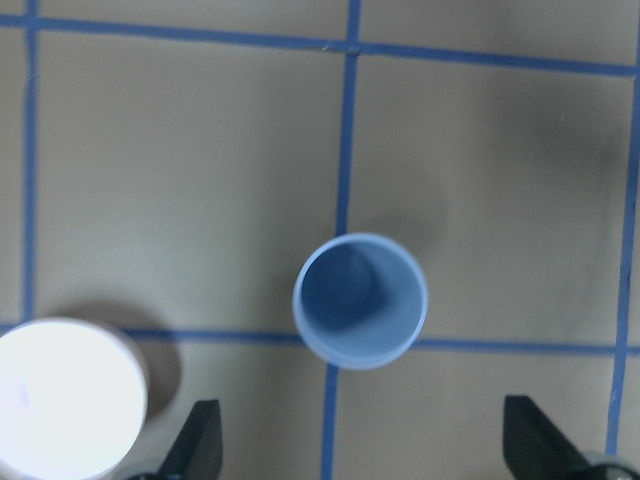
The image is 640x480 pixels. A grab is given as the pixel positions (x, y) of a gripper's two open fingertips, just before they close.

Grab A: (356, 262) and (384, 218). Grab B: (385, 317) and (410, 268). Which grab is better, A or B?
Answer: A

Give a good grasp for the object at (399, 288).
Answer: [[299, 347], [332, 317]]

